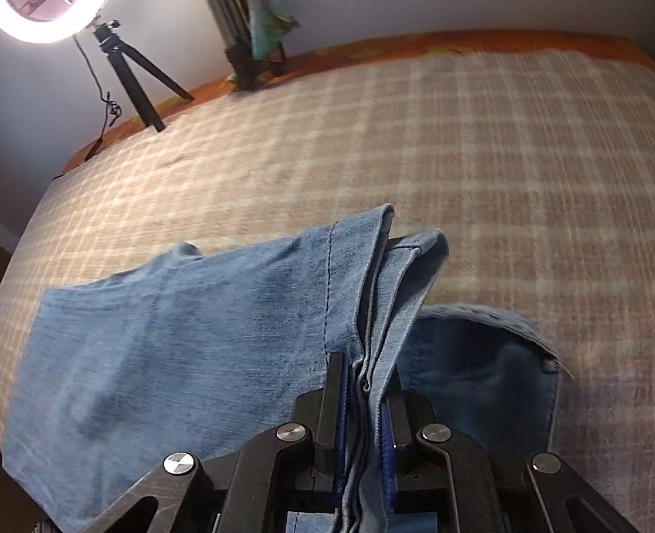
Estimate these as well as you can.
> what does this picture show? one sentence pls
A gripper pinching the folded edge of a blue denim garment on a checked cloth, with a lit lamp in the background.
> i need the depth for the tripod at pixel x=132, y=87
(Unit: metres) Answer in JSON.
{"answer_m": 0.435}
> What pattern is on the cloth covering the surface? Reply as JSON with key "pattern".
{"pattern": "plaid"}
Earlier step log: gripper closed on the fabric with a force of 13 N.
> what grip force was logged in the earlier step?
13 N
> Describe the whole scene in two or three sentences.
A black two-jaw gripper is closed around a folded piece of blue denim lying on a plaid-covered surface. Behind it, a lit ring light on a small black tripod stands at the upper left, with another dark stand-like object near the top edge. A pale wall runs along the back.
